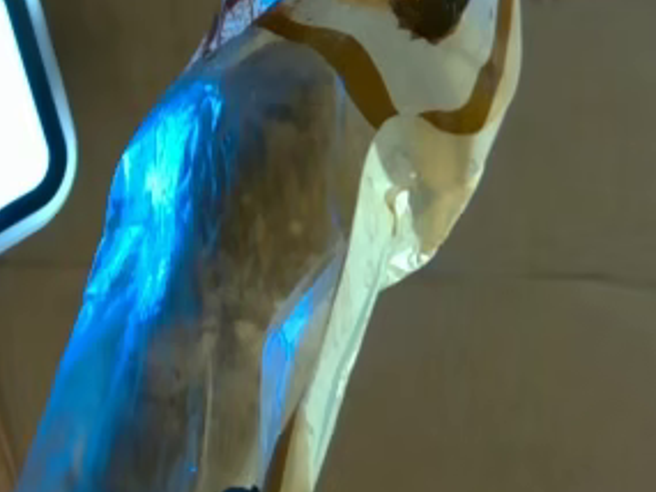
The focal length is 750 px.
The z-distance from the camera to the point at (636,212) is 25.4 centimeters.
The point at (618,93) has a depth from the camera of 24.4 centimeters.
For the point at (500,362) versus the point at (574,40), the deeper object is the point at (500,362).
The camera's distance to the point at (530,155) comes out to 25.6 centimeters.
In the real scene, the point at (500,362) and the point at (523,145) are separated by 8.1 centimeters, point to point.
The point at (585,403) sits 27.9 centimeters from the camera.
